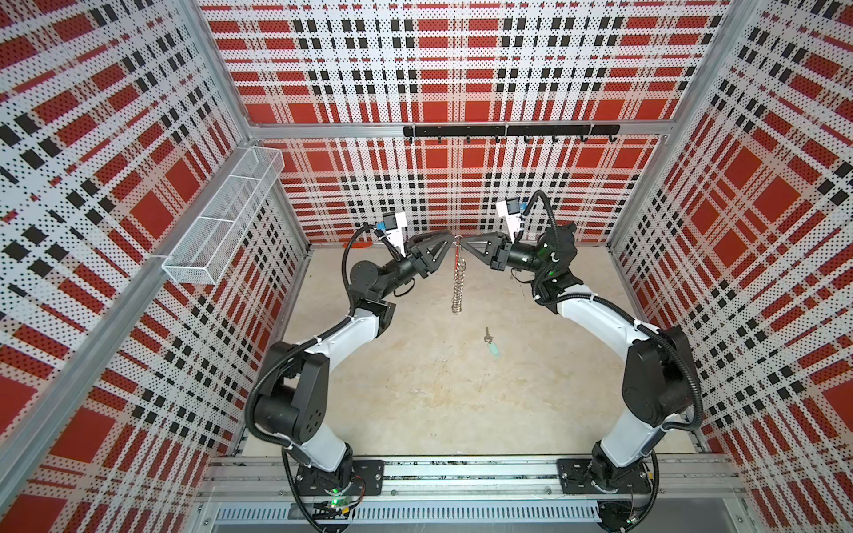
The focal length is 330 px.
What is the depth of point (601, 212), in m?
1.190
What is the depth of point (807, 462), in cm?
60.4
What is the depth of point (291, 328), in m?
1.030
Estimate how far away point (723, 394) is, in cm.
78.5
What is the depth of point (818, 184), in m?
0.587
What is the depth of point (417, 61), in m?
0.806
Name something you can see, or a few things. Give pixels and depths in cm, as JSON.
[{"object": "white wire mesh basket", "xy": [201, 256], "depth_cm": 69.7}, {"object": "aluminium base rail", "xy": [420, 495], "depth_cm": 73.6}, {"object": "small key with teal tag", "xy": [488, 338], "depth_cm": 99.6}, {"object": "black hook rail", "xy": [439, 131], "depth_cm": 90.6}]
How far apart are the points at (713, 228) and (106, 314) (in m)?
1.277
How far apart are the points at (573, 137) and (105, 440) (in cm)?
124.1
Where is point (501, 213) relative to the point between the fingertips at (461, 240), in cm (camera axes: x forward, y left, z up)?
-3.8, -8.1, 5.1
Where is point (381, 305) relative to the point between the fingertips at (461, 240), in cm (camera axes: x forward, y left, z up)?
-2.4, 17.1, -14.0
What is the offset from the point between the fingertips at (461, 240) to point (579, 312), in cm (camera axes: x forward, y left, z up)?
-10.7, -21.3, -14.5
